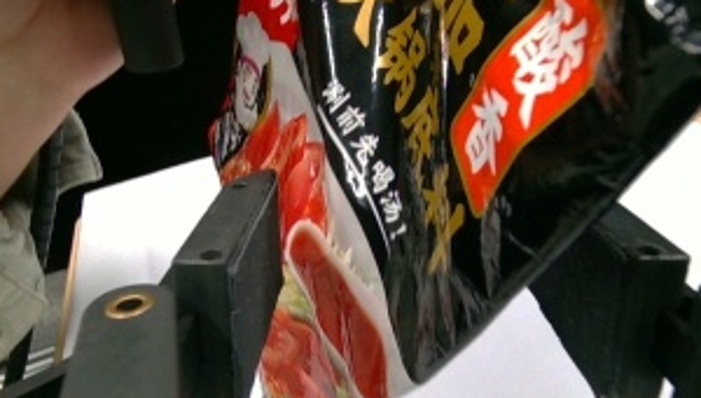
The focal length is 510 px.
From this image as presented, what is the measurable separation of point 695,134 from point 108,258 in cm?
47.6

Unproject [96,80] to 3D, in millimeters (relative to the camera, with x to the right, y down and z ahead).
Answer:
(-113, -53, 226)

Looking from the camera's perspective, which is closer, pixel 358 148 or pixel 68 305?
pixel 358 148

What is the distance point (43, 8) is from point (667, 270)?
228mm

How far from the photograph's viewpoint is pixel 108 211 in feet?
1.450

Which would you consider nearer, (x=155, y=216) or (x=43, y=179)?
(x=43, y=179)

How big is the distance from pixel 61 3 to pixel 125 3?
27 mm

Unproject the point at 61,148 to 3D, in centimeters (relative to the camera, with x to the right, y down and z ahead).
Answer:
(-15.9, -2.8, 28.1)

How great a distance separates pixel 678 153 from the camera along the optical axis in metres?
0.390

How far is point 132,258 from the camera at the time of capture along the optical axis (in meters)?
0.375

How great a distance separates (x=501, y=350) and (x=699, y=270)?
0.419 ft

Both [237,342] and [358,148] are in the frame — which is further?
[358,148]

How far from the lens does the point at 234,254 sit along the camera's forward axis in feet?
0.248

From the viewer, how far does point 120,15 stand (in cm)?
20.3

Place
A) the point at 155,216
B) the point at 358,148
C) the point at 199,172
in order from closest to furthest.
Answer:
1. the point at 358,148
2. the point at 155,216
3. the point at 199,172

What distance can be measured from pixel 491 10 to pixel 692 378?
0.179 feet

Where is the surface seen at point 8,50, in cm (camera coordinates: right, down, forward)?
(-13.7, -5.9, 20.1)

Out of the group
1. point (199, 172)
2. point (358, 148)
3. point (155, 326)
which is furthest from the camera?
point (199, 172)

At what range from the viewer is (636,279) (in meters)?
0.072

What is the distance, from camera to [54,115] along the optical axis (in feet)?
0.744

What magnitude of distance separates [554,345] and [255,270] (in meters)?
0.214

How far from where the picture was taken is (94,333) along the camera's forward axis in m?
0.063

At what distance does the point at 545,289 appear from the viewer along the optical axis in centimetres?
9.5
